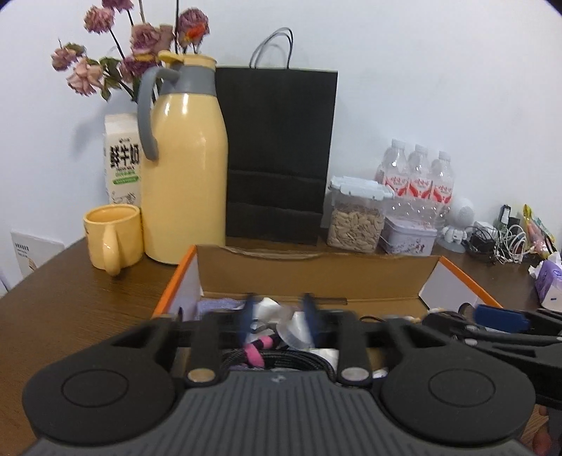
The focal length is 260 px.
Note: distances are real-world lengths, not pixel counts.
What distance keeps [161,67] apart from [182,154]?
12.7cm

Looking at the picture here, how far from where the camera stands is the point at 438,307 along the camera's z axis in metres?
0.29

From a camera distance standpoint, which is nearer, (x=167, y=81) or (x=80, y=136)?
(x=167, y=81)

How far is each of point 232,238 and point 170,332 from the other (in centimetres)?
42.2

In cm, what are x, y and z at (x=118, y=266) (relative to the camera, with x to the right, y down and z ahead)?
(-21.3, 4.3, 29.9)

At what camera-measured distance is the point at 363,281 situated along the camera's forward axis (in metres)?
0.32

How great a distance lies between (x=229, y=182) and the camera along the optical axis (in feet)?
1.58

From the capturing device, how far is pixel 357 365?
0.211 ft

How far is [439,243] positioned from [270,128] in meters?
0.49

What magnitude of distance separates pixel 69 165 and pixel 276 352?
81.2cm

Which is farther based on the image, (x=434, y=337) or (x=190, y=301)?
(x=190, y=301)

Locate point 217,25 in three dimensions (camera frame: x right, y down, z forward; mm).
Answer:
(-142, -485, 452)

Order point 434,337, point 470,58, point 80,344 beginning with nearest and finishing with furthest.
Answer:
point 434,337
point 80,344
point 470,58

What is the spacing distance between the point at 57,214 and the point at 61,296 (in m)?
0.62

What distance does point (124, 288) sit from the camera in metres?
0.30

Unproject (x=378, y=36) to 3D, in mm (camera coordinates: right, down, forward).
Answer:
(228, -456, 442)

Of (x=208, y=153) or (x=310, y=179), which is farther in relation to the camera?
(x=310, y=179)

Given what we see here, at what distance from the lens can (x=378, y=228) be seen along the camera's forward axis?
46.5cm

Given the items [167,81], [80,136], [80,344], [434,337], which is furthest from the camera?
[80,136]

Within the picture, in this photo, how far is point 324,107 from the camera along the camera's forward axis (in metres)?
0.42

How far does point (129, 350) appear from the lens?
6.4 cm

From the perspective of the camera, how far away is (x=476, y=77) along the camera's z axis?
44.3cm

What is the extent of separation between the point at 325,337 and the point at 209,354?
0.151ft
